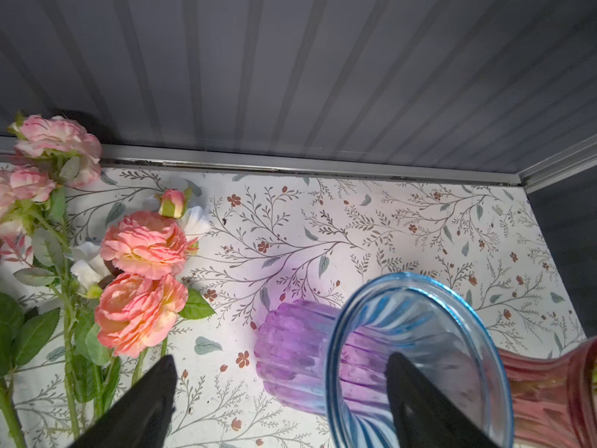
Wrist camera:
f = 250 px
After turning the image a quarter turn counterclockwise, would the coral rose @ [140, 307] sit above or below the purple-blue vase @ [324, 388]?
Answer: below
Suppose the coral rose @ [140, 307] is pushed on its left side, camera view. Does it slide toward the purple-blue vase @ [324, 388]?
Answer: yes
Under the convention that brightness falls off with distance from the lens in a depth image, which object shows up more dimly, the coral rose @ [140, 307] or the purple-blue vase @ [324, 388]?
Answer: the coral rose
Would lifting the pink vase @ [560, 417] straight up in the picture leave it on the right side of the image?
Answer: yes
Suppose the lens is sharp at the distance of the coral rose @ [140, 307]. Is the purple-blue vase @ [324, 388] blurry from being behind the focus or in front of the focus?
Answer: in front of the focus
